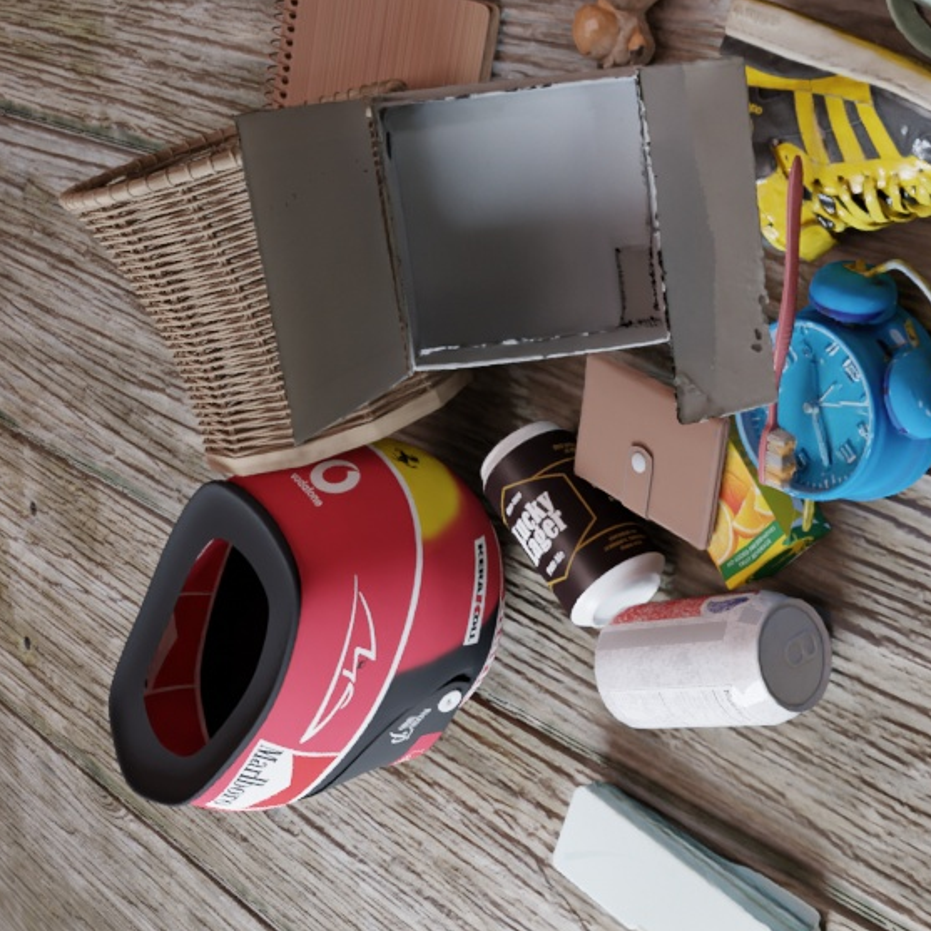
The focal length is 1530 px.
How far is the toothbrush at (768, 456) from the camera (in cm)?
79.8
